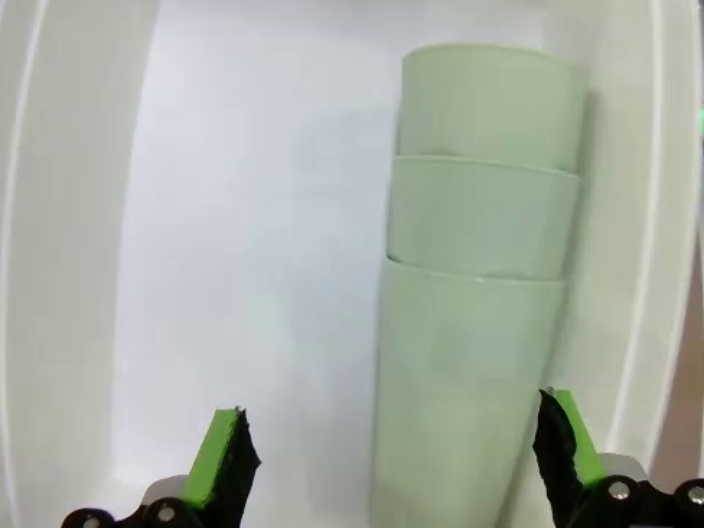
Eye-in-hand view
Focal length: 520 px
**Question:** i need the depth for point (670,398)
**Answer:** 33.7 centimetres.

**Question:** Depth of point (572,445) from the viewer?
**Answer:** 10.9 centimetres.

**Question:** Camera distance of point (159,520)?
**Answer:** 9.0 centimetres.

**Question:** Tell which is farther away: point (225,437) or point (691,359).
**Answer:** Point (691,359).

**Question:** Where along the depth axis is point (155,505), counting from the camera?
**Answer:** 9.3 centimetres.

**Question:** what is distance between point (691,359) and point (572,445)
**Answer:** 31.9 centimetres.

